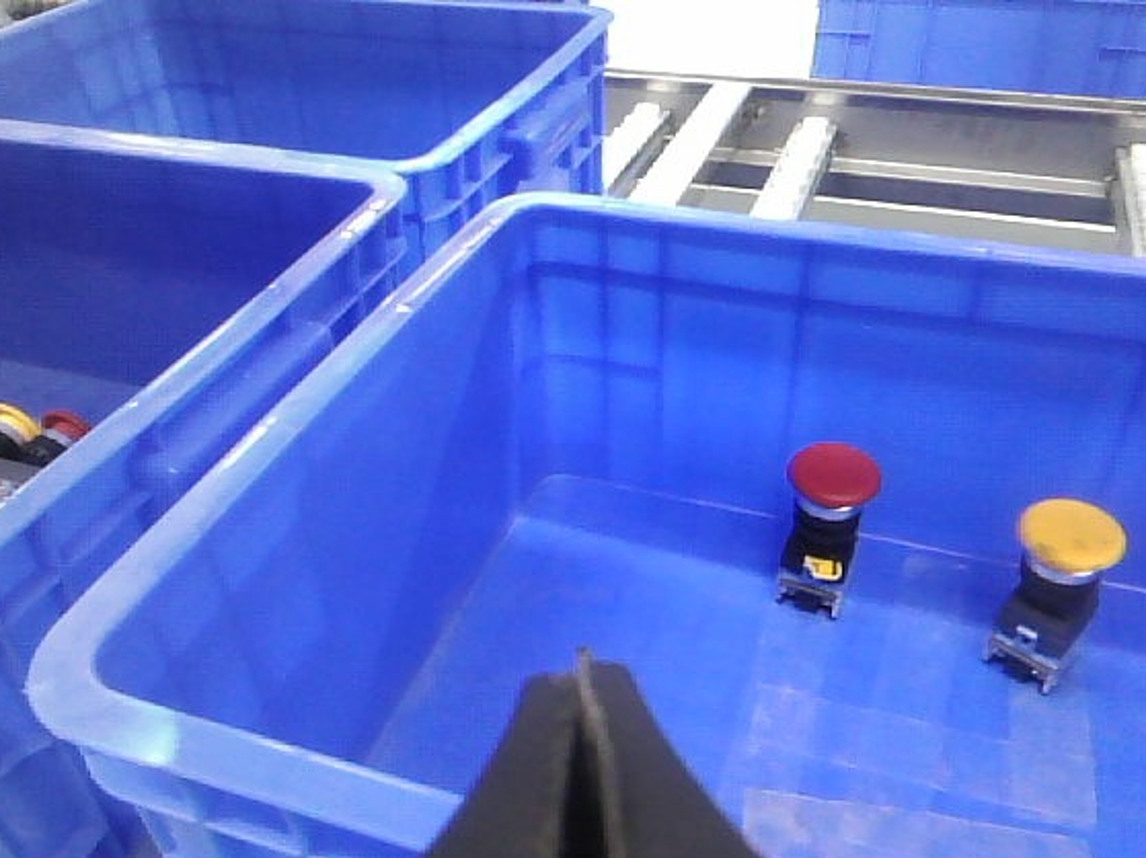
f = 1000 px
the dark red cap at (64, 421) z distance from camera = 0.536 m
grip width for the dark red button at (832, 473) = 0.036 m
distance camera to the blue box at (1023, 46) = 1.036 m
